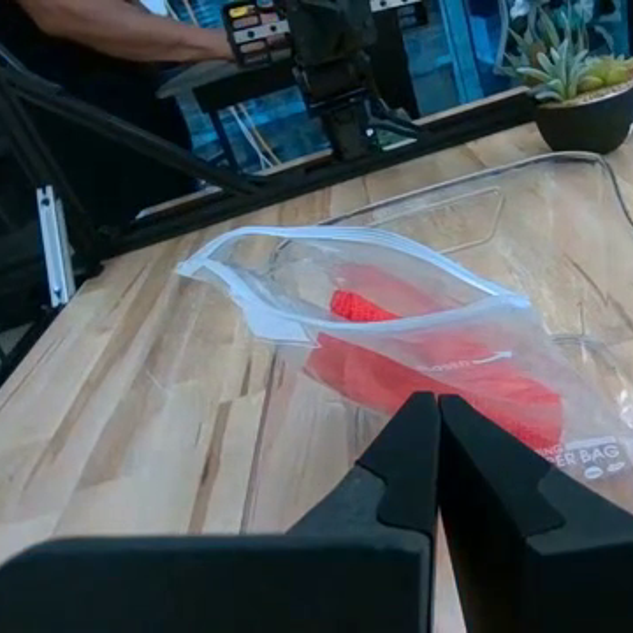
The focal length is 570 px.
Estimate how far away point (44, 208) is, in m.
0.680
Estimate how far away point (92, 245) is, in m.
0.729
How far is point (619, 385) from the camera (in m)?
0.296
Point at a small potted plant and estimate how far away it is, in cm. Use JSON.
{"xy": [582, 85], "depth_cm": 52.2}
